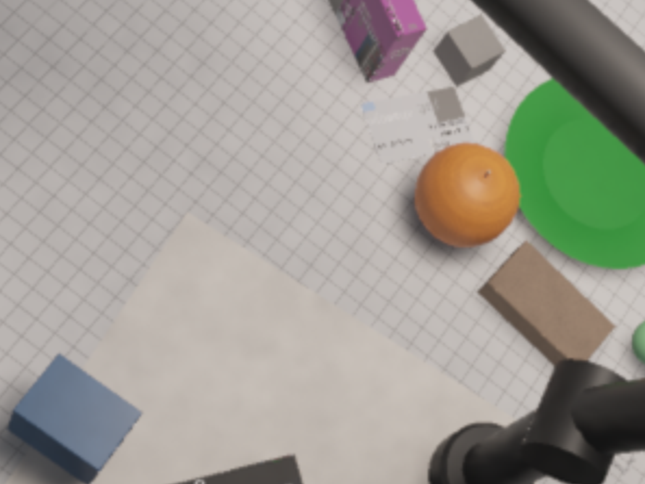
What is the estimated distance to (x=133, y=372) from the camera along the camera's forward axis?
1033 millimetres

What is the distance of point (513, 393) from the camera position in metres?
1.109

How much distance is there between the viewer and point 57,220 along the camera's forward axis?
1.061 m

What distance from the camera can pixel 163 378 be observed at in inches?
40.85
